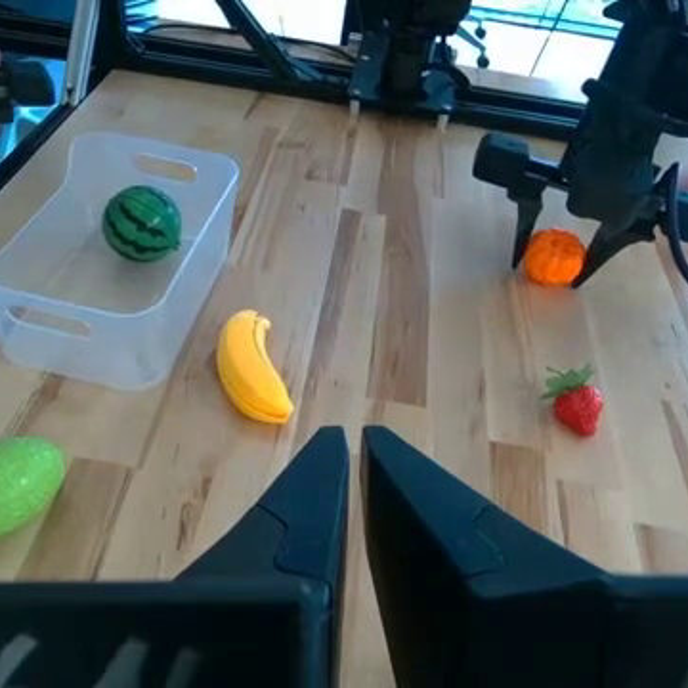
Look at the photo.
Q: How far in the gripper's pointing direction does the banana lie beyond the fingertips? (Unit: cm) Leave out the unit.
A: 27.9
Q: Work out how far the gripper fingertips are from the strawberry. (Unit: cm) Leave out the unit.
A: 37.5
Q: How big is the sideways gap from the hand to the banana, and which way? (Unit: cm) Leave out the unit. Count left as positive.
A: +3.8
